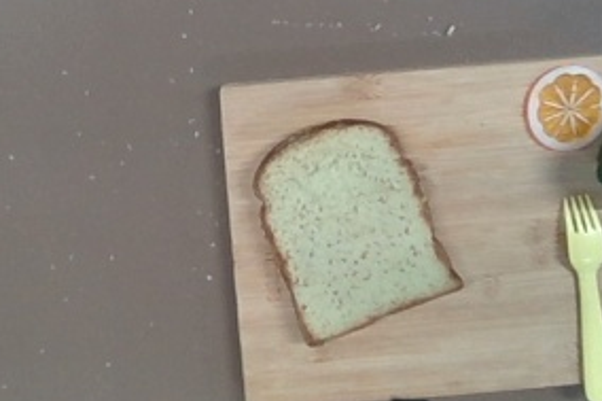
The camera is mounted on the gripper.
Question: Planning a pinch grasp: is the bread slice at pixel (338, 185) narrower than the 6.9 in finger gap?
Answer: yes

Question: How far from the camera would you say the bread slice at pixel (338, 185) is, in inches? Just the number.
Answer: 21.4

